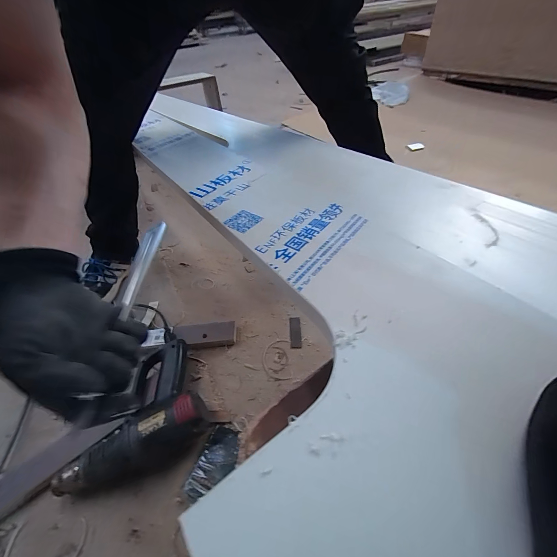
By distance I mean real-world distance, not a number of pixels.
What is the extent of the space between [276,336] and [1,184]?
46.6 cm

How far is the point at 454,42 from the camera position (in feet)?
5.347

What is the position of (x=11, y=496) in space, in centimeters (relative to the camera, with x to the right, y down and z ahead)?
(-39.5, 32.2, 39.8)

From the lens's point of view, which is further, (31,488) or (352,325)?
(31,488)

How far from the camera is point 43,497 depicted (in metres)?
0.401

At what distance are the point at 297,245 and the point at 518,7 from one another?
2.165m

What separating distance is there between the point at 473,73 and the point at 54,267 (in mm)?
2271

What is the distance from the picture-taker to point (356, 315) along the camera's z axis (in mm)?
197

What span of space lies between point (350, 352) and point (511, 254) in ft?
0.678

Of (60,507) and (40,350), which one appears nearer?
(40,350)

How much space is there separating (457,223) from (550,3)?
1981mm

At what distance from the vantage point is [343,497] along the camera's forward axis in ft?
0.419

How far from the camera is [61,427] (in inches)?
18.65

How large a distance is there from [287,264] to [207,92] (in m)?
1.626

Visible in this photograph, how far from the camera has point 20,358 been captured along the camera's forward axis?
17.9 centimetres

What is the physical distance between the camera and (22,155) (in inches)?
8.80

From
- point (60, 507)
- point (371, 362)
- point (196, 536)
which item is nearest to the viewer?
point (196, 536)

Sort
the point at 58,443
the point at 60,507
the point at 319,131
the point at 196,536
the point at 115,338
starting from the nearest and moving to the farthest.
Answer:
the point at 196,536 < the point at 115,338 < the point at 60,507 < the point at 58,443 < the point at 319,131

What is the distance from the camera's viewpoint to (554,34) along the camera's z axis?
1.315 metres

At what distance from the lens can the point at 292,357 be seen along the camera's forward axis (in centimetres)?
54.0

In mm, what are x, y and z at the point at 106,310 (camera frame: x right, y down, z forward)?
(-155, 29, 243)

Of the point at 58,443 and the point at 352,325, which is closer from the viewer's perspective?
the point at 352,325

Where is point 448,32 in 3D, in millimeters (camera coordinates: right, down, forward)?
(1030, -1485, 1627)
